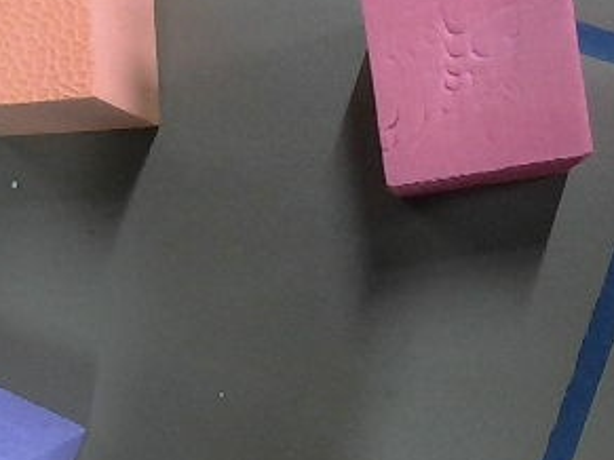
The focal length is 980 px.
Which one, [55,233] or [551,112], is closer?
[551,112]

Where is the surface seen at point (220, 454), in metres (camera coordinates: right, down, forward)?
(-0.031, 0.080, 0.347)

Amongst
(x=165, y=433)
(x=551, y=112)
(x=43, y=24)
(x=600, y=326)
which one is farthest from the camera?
(x=165, y=433)

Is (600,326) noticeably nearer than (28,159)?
Yes

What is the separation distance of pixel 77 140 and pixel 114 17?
5.9 centimetres

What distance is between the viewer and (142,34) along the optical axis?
340mm

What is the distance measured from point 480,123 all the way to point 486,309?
81 mm

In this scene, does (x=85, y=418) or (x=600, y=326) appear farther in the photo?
(x=85, y=418)

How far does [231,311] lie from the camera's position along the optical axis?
348 millimetres

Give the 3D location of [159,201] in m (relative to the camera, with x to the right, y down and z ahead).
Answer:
(-0.052, -0.010, 0.352)

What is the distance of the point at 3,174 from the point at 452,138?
0.171 metres

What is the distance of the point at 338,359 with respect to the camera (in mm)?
341

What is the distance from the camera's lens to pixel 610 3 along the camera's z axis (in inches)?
12.97

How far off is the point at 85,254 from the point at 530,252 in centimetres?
15.8

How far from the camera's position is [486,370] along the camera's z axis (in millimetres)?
333

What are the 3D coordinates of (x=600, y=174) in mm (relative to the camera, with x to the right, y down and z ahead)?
(100, -19, 329)

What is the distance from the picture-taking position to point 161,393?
35.1 cm

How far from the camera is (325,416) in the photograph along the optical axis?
0.341 meters

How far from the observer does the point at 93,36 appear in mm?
298

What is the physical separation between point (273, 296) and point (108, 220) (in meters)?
0.065

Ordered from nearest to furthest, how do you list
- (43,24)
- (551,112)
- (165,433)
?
1. (551,112)
2. (43,24)
3. (165,433)

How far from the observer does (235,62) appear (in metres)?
0.349
